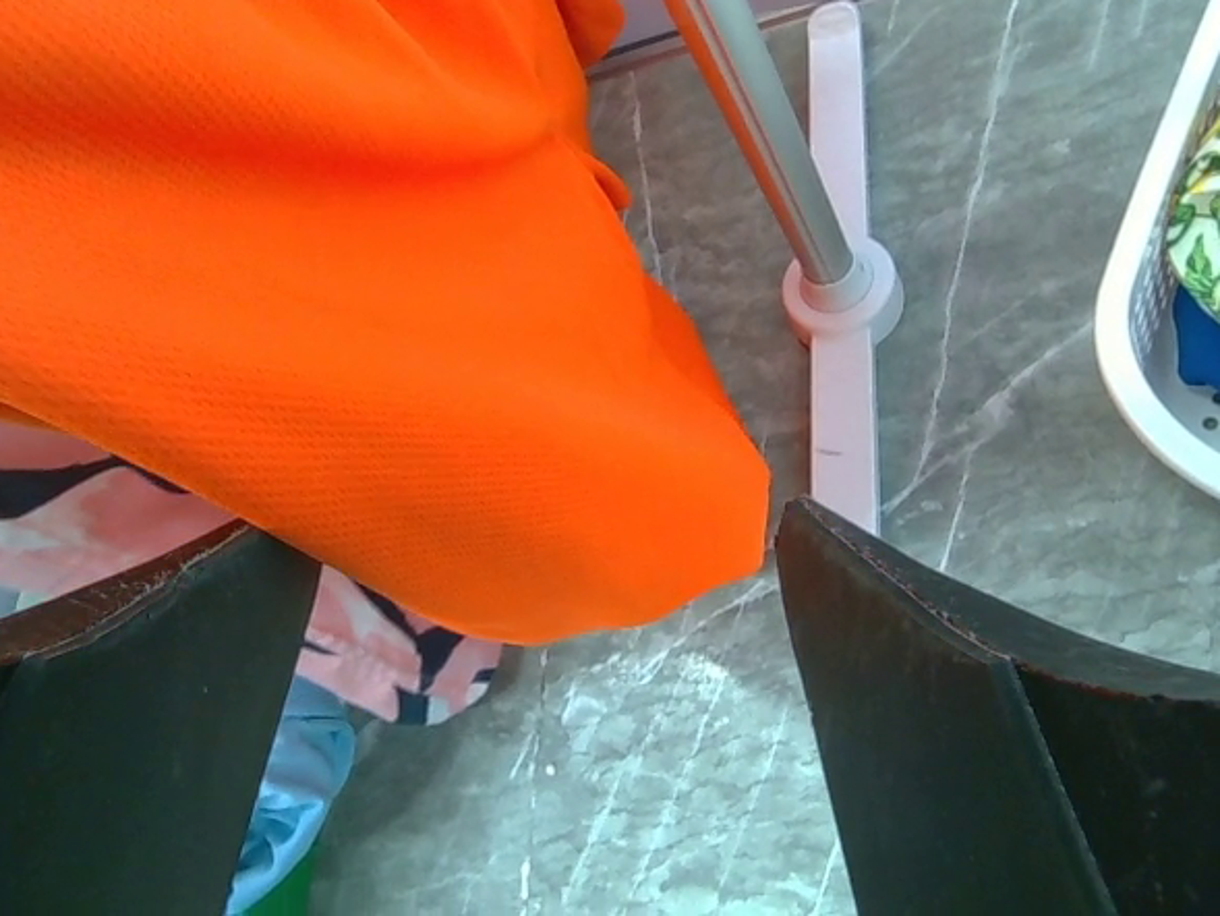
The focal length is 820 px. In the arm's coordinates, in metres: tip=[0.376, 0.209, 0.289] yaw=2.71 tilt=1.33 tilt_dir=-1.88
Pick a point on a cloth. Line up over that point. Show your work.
Cloth: at (311, 759)
Spot straight below the gripper: (847, 673)
Gap right in the picture ≈ -0.227 m
Gap up in the picture ≈ -0.036 m
Picture right, in the arm's axes = (cos(yaw), sin(yaw)) = (cos(2.71), sin(2.71)) = (-0.908, 0.418)
Picture up, in the arm's axes = (-sin(yaw), cos(yaw)) = (-0.418, -0.908)
Move = gap right × picture right + gap up × picture up = -0.227 × (-0.908, 0.418) + (-0.036) × (-0.418, -0.908) = (0.221, -0.062) m
Goal = tip + move = (0.376, 0.209) + (0.221, -0.062) = (0.597, 0.147) m
Distance to move = √(0.221² + (-0.062)²) = 0.230 m
Lined up before moving (within 0.02 m)? 0.230 ≥ 0.02, so no
